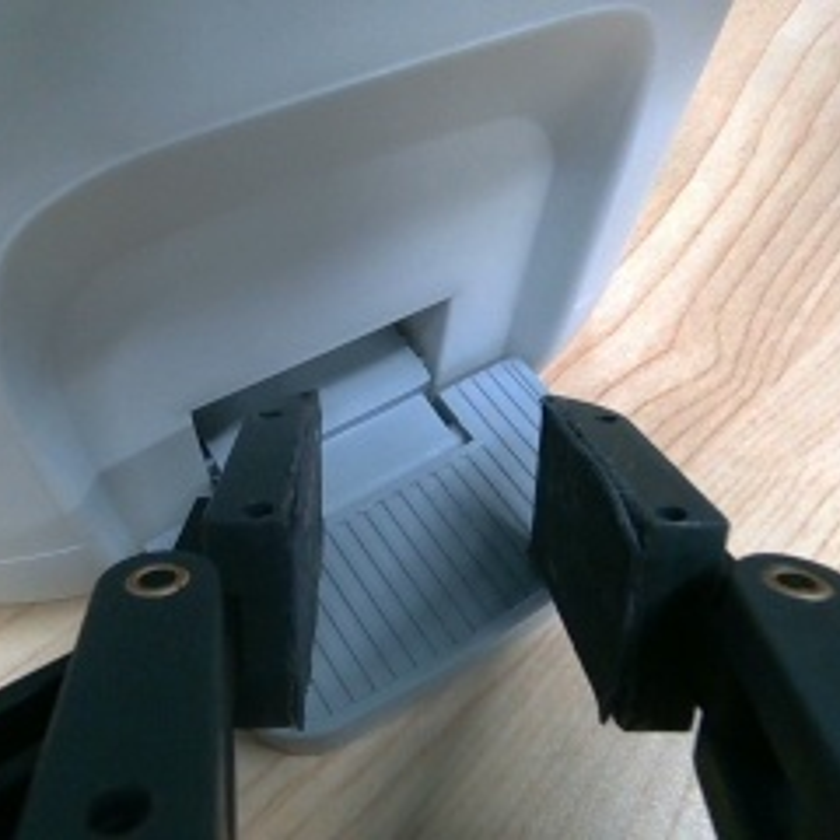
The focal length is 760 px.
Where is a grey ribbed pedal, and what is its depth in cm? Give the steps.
Pixel: (432, 586)
Edges: (347, 506), (493, 648)
Span in pixels = sqrt((493 - 347)^2 + (648 - 506)^2) = 204 px
True span ≈ 2.6 cm
Distance = focal length * true span / span in pixels = 760 * 2.6 / 204 = 9.7 cm
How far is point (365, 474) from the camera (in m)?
0.10
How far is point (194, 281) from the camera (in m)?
0.08
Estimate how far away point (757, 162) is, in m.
0.18
